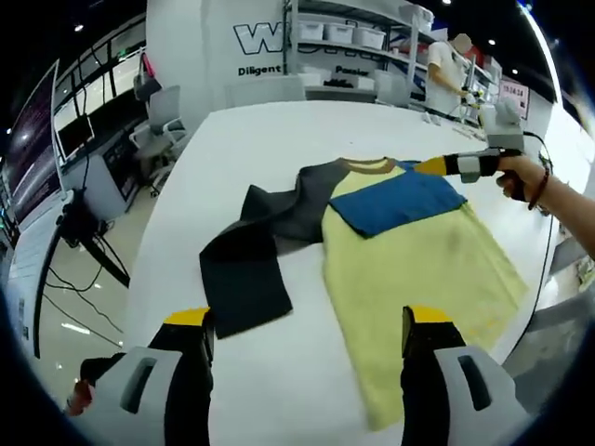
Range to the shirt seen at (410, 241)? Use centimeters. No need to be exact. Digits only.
26

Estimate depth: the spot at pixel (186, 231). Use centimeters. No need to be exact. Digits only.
27

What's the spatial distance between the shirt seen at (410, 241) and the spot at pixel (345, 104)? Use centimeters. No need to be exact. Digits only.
89

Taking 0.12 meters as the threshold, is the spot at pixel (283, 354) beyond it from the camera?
yep

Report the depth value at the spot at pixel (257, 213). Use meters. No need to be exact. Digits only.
0.23

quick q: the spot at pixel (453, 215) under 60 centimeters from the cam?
yep

